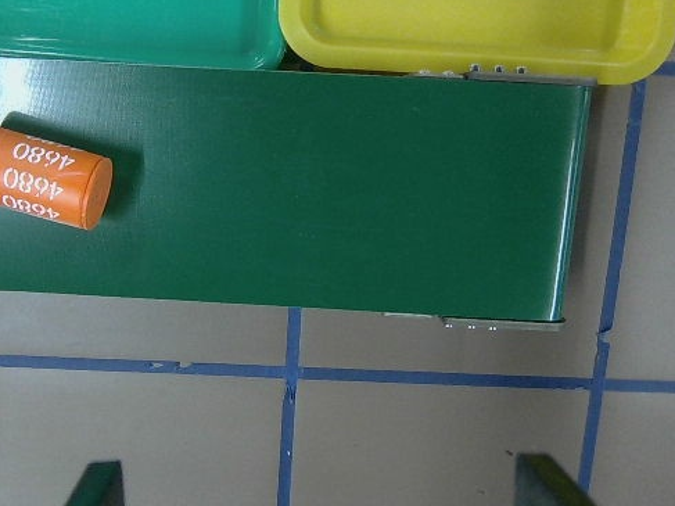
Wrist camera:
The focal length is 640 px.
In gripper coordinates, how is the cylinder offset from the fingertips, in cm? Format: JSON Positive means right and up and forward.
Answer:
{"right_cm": -15.7, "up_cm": 7.2, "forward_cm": 23.3}
